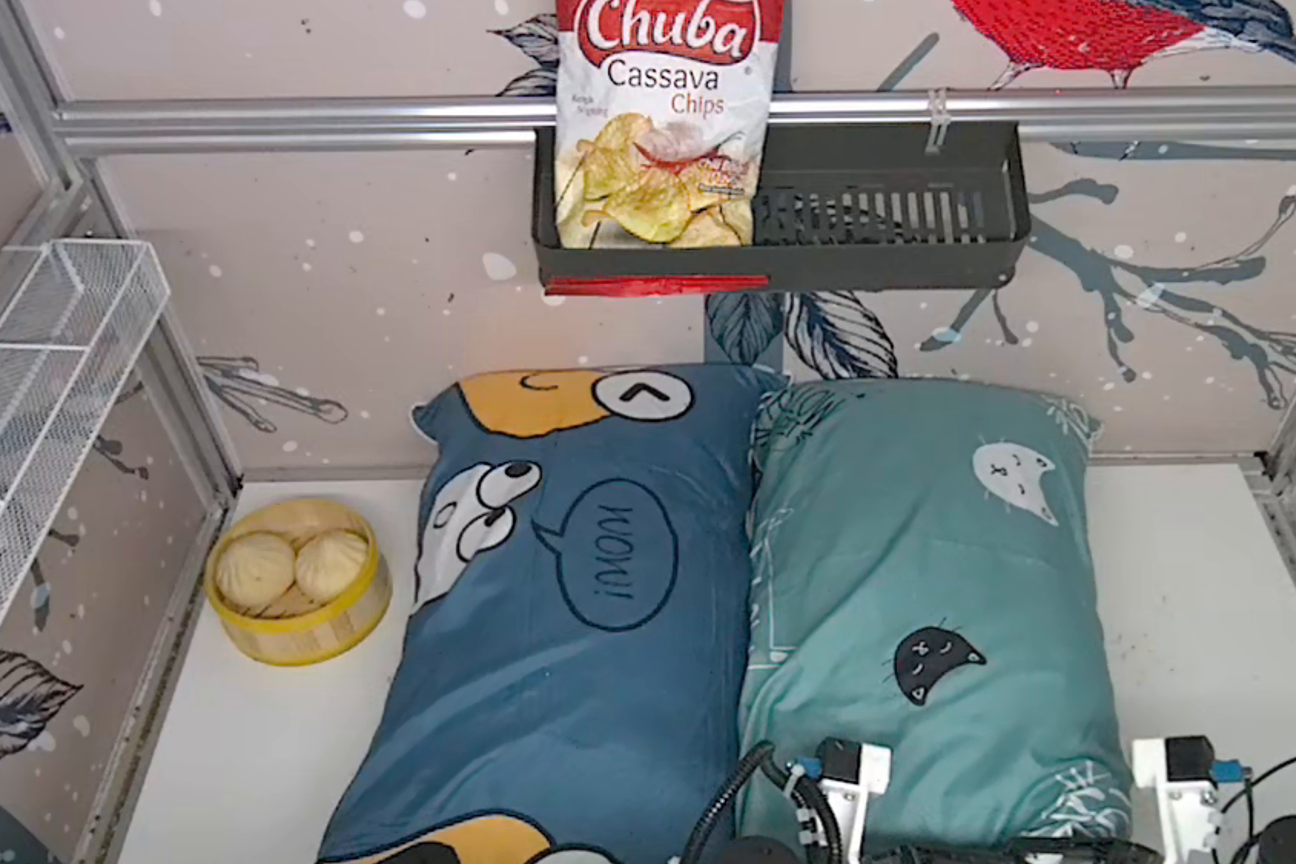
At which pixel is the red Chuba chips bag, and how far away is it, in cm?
(671, 43), 84.2 cm
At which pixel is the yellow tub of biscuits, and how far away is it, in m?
(294, 582), 1.086 m
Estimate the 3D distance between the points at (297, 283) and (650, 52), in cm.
44.7
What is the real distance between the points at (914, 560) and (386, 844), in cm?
47.3
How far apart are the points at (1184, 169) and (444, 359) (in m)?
0.738
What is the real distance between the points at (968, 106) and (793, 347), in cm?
31.8
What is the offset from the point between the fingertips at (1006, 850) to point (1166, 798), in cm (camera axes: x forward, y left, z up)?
-5.0, -8.7, 4.6
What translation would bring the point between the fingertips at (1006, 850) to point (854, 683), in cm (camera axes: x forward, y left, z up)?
12.3, 8.6, 10.0
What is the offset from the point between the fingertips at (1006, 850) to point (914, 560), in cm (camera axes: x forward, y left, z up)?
16.9, 2.9, 19.7
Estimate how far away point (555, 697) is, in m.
0.878
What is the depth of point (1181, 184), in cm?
103.1
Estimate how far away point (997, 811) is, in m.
0.800
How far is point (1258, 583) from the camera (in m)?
1.146
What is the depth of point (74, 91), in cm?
94.2
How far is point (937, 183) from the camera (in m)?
0.973
